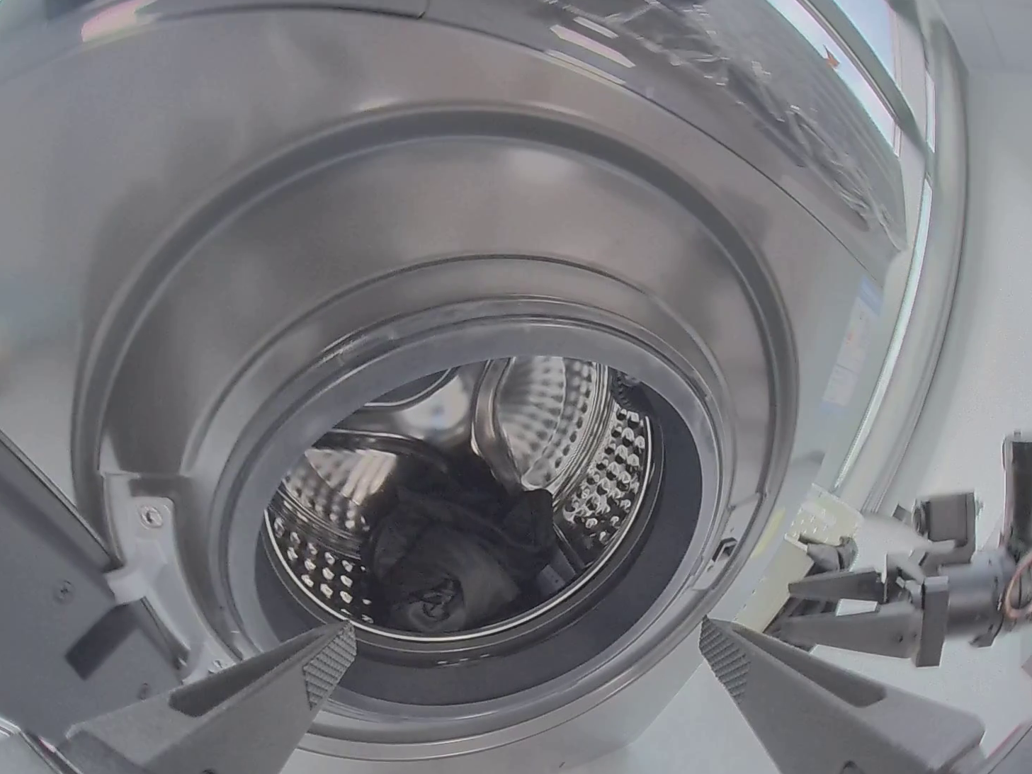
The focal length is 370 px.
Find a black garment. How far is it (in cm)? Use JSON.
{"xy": [456, 549], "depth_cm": 40.3}
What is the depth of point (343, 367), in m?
0.125
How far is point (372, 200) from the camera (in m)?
0.104
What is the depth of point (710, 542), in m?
0.268
